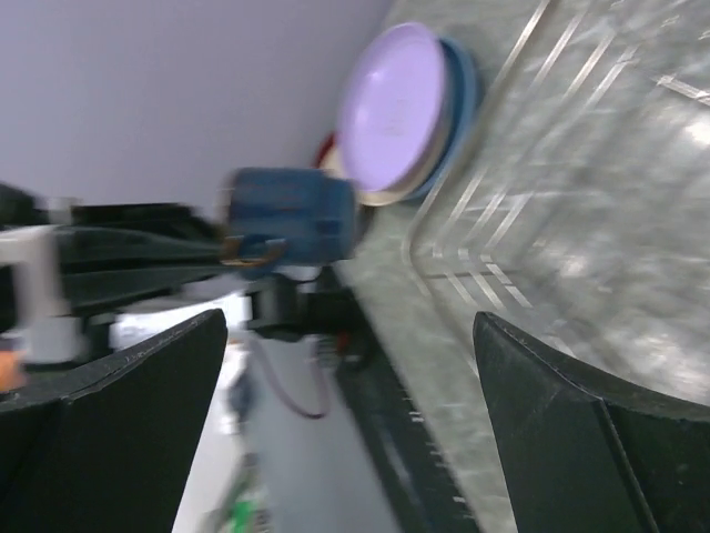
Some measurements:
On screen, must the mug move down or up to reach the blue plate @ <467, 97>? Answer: up
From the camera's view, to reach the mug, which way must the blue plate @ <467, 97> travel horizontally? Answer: left
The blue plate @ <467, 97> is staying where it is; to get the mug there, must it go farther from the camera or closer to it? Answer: farther
